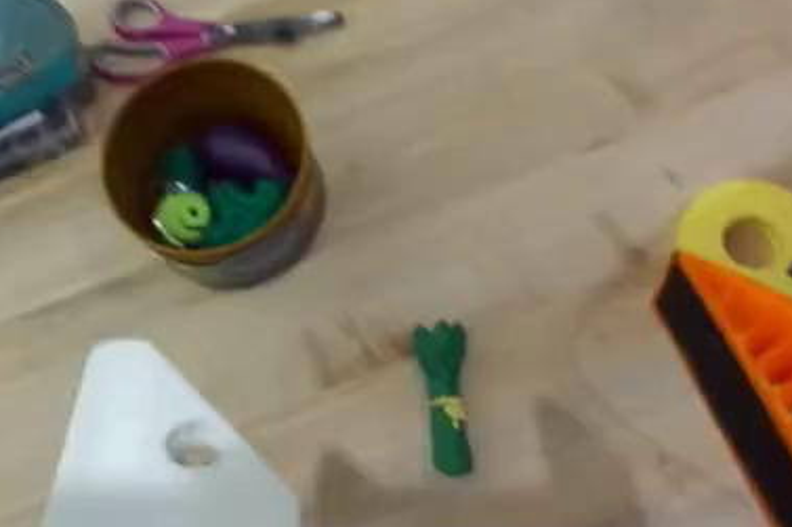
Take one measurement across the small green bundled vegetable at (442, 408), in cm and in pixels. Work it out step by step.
Physical span ~ 10.2 cm
Edge pixels: (438, 324), (446, 473)
Span in the image = sqrt((446 - 438)**2 + (473 - 324)**2) = 149 px
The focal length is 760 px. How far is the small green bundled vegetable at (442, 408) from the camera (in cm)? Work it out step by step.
Depth = focal length * physical span / span in the image = 760 * 10.2 / 149 = 52.0 cm
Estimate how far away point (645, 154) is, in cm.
57.6
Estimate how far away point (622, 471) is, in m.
0.491
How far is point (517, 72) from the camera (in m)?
0.621
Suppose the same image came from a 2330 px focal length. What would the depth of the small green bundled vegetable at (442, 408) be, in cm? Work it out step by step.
Depth = focal length * physical span / span in the image = 2330 * 10.2 / 149 = 159.5 cm
